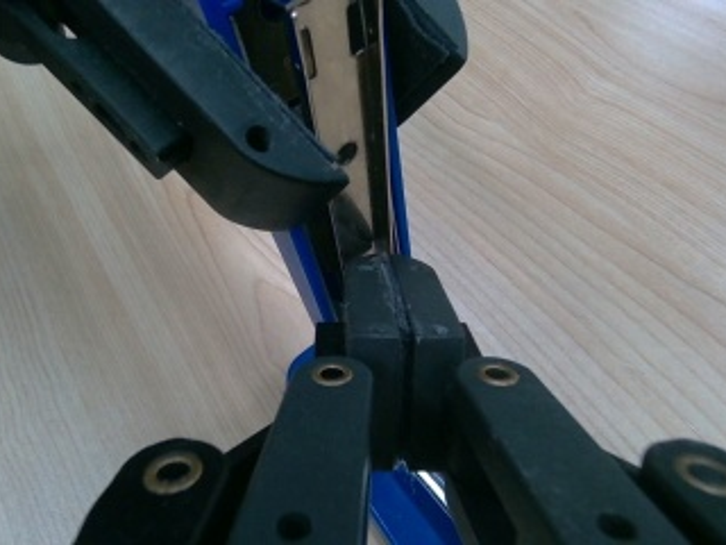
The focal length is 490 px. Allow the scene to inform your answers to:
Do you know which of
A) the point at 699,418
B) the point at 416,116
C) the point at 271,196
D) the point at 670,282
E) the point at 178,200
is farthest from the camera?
the point at 416,116

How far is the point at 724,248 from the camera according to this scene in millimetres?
186

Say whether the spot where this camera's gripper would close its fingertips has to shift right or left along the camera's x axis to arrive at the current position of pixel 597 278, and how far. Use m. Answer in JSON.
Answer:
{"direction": "right", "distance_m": 0.081}

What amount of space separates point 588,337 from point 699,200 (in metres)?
0.08

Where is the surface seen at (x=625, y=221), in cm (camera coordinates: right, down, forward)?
(10.2, -2.0, 19.5)

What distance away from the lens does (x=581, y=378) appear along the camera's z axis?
0.16 metres

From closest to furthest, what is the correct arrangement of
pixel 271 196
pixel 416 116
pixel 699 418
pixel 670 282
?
pixel 271 196 < pixel 699 418 < pixel 670 282 < pixel 416 116

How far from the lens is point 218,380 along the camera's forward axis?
16.6 cm

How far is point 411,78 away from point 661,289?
14.3 centimetres

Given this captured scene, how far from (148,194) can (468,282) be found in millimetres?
142

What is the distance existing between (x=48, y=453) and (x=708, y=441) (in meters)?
0.21

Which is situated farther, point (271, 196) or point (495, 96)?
point (495, 96)

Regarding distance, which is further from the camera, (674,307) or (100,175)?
(100,175)

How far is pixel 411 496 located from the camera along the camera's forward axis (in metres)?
0.13

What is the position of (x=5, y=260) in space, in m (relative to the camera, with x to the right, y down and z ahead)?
(-0.149, -0.005, 0.198)

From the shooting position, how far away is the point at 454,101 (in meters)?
0.23

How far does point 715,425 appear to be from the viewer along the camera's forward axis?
0.15 m

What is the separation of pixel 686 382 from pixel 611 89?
14.2 cm

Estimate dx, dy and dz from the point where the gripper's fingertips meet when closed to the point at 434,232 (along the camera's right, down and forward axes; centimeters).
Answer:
(2.3, -2.4, 8.3)

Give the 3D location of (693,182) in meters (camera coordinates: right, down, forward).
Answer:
(0.133, -0.036, 0.203)

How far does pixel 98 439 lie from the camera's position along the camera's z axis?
0.516 feet

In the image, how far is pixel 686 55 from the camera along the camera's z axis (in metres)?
0.24

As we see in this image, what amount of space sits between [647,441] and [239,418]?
12.7 cm

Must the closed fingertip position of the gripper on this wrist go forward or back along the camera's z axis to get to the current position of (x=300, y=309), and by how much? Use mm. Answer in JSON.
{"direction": "forward", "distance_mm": 66}

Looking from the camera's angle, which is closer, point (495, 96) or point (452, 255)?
point (452, 255)

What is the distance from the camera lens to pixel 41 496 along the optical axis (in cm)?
14.9

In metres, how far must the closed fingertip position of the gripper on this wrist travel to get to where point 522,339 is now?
0.08
